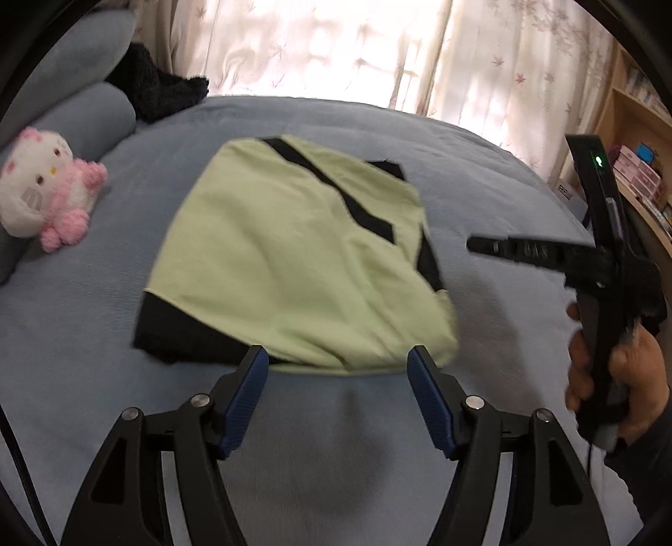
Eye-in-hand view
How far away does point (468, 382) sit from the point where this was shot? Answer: Around 21.3 cm
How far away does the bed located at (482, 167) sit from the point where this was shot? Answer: Around 59.1 cm
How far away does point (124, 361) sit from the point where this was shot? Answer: Around 17.7 cm
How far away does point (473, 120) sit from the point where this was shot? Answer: Around 83.2 cm
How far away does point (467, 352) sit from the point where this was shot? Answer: Around 23.6 cm
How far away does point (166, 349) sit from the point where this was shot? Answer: Around 17.2 cm
